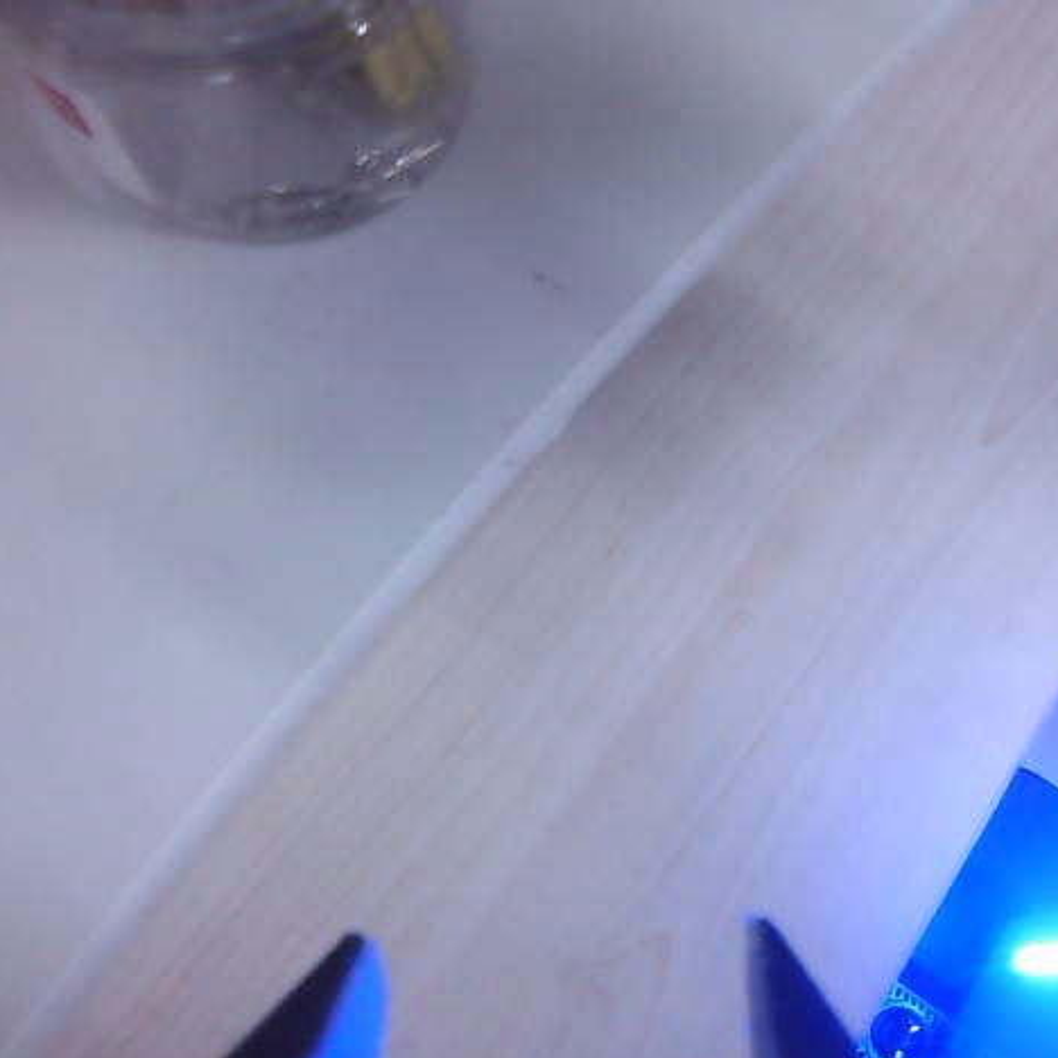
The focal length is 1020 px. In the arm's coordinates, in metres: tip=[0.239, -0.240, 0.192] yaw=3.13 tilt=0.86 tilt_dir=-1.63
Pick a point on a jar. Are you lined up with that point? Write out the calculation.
Jar: pixel (245, 118)
Where the gripper would land if lowered vertically: (581, 934)
Offset right in the picture ≈ -0.089 m
Offset up in the picture ≈ 0.182 m
Picture right, in the arm's axes = (cos(yaw), sin(yaw)) = (cos(3.13), sin(3.13)) = (-1.000, 0.012)
Picture up, in the arm's axes = (-sin(yaw), cos(yaw)) = (-0.012, -1.000)
Move = offset right × picture right + offset up × picture up = -0.089 × (-1.000, 0.012) + 0.182 × (-0.012, -1.000) = (0.087, -0.183) m
New position = tip + move = (0.239, -0.240) + (0.087, -0.183) = (0.326, -0.423) m
Length of the move = √(0.087² + (-0.183)²) = 0.203 m
Lined up (within 0.02 m)? 0.203 ≥ 0.02, so no
